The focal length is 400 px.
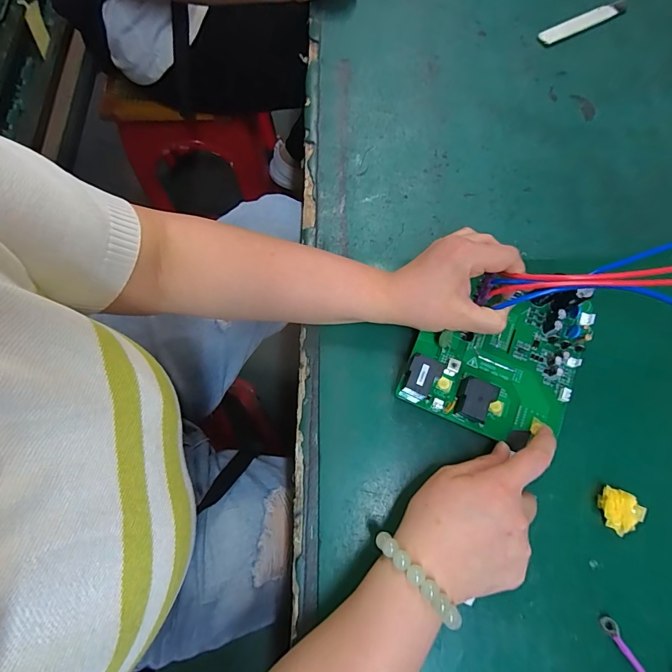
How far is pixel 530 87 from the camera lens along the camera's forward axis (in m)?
0.496

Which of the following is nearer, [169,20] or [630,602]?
[630,602]

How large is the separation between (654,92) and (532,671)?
62.6cm

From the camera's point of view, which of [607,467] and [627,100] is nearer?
[607,467]

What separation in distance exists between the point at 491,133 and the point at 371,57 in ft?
0.584

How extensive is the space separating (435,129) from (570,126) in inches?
6.28

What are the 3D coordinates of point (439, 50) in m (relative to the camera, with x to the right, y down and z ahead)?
(0.129, -0.357, 0.503)

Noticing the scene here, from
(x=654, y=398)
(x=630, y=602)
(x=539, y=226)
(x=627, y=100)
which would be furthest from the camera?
(x=627, y=100)

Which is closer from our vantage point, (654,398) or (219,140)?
(654,398)

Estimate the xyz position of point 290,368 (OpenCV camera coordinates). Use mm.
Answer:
(-117, 83, 1033)

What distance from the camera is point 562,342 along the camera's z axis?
364 millimetres

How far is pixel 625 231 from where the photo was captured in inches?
16.91

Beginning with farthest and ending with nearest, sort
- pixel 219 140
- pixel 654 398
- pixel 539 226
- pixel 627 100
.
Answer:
1. pixel 219 140
2. pixel 627 100
3. pixel 539 226
4. pixel 654 398

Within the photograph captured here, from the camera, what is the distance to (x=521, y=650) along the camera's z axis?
31.1 cm

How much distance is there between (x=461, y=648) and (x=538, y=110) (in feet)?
1.827

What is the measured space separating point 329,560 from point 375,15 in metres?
0.629

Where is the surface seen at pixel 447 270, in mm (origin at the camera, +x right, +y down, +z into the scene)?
(91, -54, 332)

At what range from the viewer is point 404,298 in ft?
1.112

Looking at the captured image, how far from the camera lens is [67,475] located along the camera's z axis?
0.670ft

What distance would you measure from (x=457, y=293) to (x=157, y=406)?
24.4cm

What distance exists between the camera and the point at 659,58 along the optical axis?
1.698 ft

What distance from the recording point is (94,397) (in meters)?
0.227

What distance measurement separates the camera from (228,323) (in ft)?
1.534
